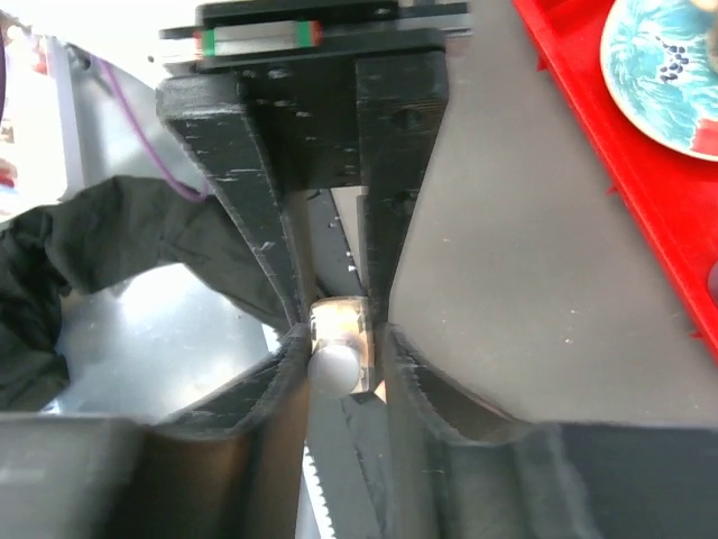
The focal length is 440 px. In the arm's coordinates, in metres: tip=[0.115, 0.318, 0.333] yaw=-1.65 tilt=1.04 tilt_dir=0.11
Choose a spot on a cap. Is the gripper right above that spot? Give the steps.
Cap: pixel (334, 368)
Going straight down, the gripper lands at: (349, 332)
Gap right in the picture ≈ 0.004 m
Gap up in the picture ≈ -0.011 m
Picture right, in the arm's axes = (cos(yaw), sin(yaw)) = (cos(-1.65), sin(-1.65)) = (-0.079, -0.997)
Picture up, in the arm's axes = (-sin(yaw), cos(yaw)) = (0.997, -0.079)
Move = gap right × picture right + gap up × picture up = 0.004 × (-0.079, -0.997) + (-0.011) × (0.997, -0.079) = (-0.011, -0.003) m
Goal = tip + move = (0.115, 0.318) + (-0.011, -0.003) = (0.104, 0.315) m
Distance to move = √((-0.011)² + (-0.003)²) = 0.011 m
Lined up (within 0.02 m)? 0.011 < 0.02, so yes
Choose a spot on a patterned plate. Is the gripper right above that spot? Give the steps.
Patterned plate: pixel (662, 67)
Going straight down, the gripper lands at: (349, 332)
Gap right in the picture ≈ 0.208 m
Gap up in the picture ≈ 0.245 m
Picture right, in the arm's axes = (cos(yaw), sin(yaw)) = (cos(-1.65), sin(-1.65)) = (-0.079, -0.997)
Picture up, in the arm's axes = (-sin(yaw), cos(yaw)) = (0.997, -0.079)
Move = gap right × picture right + gap up × picture up = 0.208 × (-0.079, -0.997) + 0.245 × (0.997, -0.079) = (0.228, -0.227) m
Goal = tip + move = (0.115, 0.318) + (0.228, -0.227) = (0.343, 0.091) m
Distance to move = √(0.228² + (-0.227)²) = 0.322 m
Lined up (within 0.02 m)? 0.322 ≥ 0.02, so no
